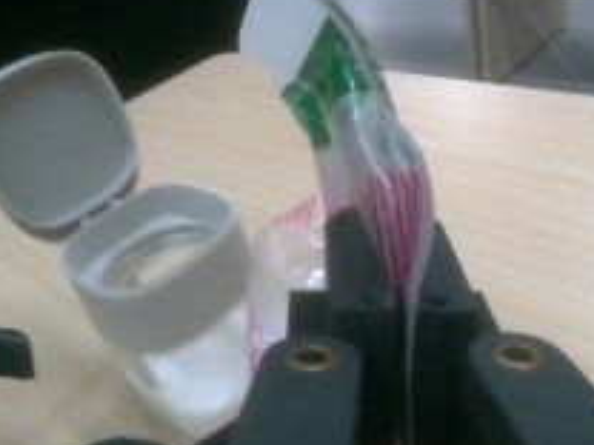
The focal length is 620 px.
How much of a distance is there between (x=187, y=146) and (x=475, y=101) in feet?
0.883

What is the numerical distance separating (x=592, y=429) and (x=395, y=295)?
33 millimetres

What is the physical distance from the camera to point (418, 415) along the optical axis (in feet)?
0.255

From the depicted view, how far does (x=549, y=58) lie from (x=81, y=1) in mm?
1617

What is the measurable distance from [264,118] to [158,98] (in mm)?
169

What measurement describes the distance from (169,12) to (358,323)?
3.631ft

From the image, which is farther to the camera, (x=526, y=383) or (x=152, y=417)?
(x=152, y=417)

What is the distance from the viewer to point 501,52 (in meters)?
1.917

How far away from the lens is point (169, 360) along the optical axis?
10.93 inches

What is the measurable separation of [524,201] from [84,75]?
0.282 m

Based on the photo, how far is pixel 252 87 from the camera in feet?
2.228

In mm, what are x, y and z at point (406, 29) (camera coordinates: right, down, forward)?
(435, -759, 2412)

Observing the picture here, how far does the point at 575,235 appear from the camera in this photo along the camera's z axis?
1.213 feet

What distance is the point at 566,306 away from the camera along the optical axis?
32.7cm

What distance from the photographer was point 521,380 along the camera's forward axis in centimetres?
6.5

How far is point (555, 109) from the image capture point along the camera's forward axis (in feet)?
1.626

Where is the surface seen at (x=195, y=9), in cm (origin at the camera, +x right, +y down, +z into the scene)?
(-18.3, -38.8, 113.0)

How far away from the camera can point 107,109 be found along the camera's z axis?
31.5 cm

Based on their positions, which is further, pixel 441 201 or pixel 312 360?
pixel 441 201

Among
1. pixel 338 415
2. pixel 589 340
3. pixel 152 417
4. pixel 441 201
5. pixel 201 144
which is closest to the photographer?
pixel 338 415

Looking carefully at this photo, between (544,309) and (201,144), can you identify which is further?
(201,144)

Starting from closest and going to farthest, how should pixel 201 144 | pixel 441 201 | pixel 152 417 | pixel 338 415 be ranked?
pixel 338 415 < pixel 152 417 < pixel 441 201 < pixel 201 144

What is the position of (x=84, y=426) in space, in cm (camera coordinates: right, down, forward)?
(-11.4, 11.0, 34.1)
